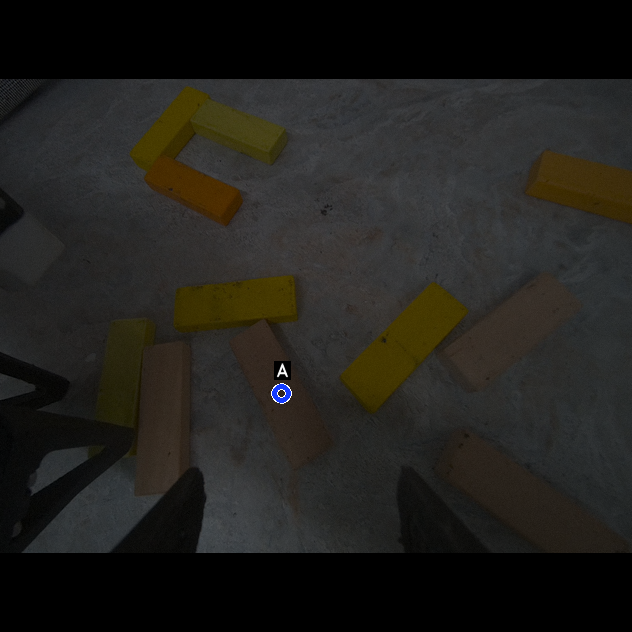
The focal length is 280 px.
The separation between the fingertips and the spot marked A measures 3 in.
